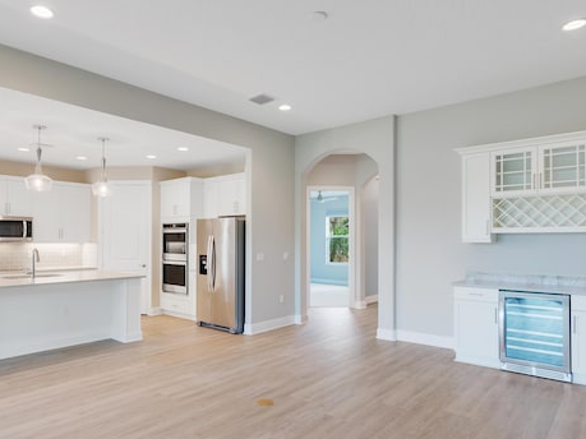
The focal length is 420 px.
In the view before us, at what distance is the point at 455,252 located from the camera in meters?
5.50

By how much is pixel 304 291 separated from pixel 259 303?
3.15ft

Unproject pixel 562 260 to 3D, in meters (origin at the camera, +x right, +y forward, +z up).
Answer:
(2.86, 4.84, -0.45)

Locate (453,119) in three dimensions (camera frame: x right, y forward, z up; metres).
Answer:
(2.00, 5.60, 1.26)

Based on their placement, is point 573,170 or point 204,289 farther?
point 204,289

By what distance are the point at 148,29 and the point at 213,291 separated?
161 inches

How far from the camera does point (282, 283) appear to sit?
6.79 meters

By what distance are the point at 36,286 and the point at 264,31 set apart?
12.2ft

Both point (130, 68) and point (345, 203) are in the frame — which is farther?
point (345, 203)

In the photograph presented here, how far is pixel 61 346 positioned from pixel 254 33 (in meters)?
4.34

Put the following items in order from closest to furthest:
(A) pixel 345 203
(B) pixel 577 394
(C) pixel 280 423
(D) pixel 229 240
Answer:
(C) pixel 280 423, (B) pixel 577 394, (D) pixel 229 240, (A) pixel 345 203

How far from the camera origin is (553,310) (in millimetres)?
4398

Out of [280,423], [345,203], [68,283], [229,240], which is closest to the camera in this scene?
[280,423]

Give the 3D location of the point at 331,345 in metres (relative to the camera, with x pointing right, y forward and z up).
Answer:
(0.48, 5.56, -1.64)

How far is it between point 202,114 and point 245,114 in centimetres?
64

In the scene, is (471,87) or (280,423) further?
(471,87)

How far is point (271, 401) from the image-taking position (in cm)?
360

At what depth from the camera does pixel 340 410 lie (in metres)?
3.47

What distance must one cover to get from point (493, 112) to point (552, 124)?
622 mm

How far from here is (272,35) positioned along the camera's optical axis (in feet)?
11.6

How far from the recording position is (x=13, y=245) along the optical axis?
23.4ft

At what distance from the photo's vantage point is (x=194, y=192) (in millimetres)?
7375

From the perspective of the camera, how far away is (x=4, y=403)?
130 inches
